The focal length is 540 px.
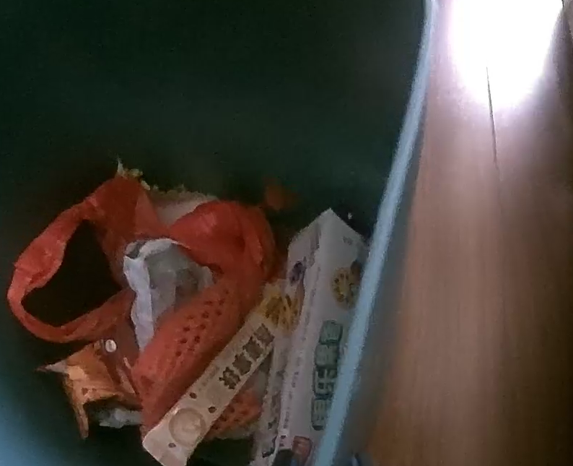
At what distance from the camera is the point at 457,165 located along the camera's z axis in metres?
0.41

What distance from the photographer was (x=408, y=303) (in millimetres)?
384

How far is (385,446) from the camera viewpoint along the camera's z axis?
0.35 m

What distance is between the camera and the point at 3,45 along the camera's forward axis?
0.23 metres

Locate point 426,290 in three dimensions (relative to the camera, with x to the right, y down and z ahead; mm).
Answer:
(104, 41, 384)

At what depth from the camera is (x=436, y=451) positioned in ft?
1.12

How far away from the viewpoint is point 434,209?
0.41 metres

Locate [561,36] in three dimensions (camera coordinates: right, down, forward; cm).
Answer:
(25.2, -20.3, 44.0)

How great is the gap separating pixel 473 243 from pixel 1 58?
1.116 feet

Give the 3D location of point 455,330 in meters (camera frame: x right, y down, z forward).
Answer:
(0.123, 0.069, 0.369)

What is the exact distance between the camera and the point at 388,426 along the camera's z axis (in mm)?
355

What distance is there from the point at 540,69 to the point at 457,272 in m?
0.21

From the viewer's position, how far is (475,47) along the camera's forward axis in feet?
1.48

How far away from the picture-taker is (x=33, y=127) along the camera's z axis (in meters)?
0.28

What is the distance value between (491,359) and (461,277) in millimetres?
65

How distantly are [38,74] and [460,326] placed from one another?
1.058ft
